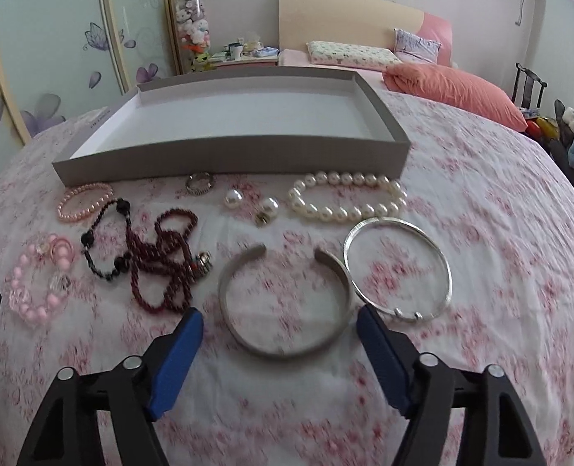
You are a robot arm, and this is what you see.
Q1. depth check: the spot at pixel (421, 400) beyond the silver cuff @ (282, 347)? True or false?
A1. false

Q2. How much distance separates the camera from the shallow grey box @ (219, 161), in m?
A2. 0.185

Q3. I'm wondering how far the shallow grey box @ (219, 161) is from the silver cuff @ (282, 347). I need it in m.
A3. 0.139

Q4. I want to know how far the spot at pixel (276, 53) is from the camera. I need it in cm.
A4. 158.6

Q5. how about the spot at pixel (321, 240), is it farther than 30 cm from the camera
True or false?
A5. false

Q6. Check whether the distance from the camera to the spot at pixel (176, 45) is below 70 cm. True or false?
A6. false

